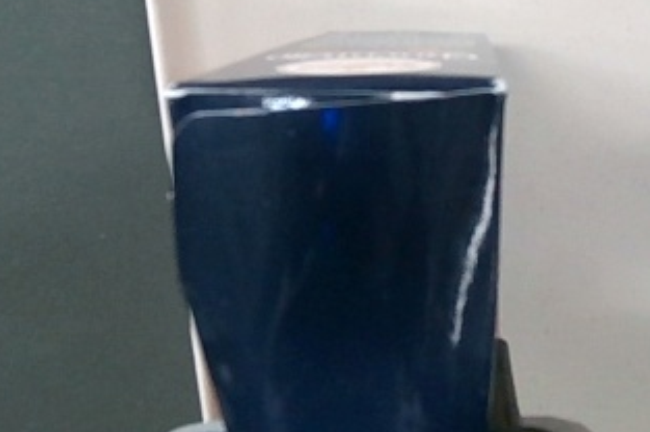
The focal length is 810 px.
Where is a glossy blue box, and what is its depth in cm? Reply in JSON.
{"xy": [337, 156], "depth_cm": 8.8}
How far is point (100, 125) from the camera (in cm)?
23.5
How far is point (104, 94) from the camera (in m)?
0.234
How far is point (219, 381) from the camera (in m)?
0.098
